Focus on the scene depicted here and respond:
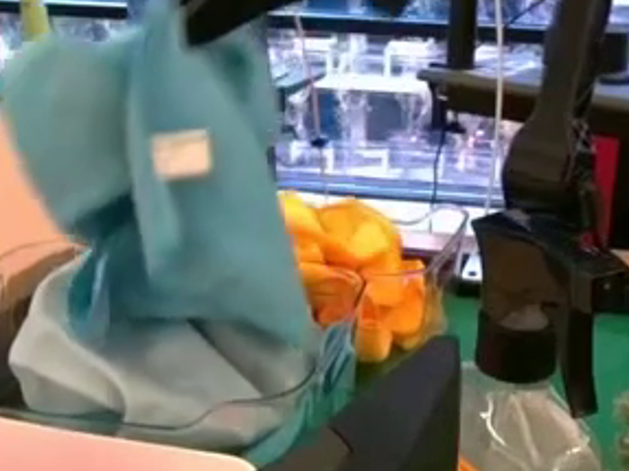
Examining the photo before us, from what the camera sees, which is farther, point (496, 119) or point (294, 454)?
point (496, 119)

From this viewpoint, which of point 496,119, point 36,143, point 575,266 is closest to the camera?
point 575,266

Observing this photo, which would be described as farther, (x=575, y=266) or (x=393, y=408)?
(x=575, y=266)

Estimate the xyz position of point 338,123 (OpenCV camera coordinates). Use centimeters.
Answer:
(12.9, -53.2, 344.6)

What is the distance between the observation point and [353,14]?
3.290 m

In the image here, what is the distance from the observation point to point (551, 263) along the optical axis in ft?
0.756

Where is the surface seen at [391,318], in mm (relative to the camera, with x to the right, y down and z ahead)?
(63, 67, 567)

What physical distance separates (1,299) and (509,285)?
402 mm

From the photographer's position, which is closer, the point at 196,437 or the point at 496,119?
the point at 196,437

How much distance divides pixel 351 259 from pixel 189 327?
182mm

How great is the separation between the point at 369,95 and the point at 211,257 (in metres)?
3.099

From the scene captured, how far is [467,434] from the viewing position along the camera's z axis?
0.268 meters

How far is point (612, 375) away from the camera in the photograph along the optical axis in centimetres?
53.5

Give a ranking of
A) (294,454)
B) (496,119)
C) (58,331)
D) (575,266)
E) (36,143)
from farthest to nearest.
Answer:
1. (496,119)
2. (58,331)
3. (36,143)
4. (575,266)
5. (294,454)

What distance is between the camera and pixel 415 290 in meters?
0.588

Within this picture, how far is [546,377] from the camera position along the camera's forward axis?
25.0cm

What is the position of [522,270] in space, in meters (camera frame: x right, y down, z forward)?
(0.073, 0.012, 0.242)

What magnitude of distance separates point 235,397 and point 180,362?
0.110 feet

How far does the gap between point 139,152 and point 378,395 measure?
0.274 metres

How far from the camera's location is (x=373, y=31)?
3299 millimetres

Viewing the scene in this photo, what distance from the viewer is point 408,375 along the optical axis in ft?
0.288

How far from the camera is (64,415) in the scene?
0.397 meters

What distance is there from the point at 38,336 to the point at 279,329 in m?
0.130
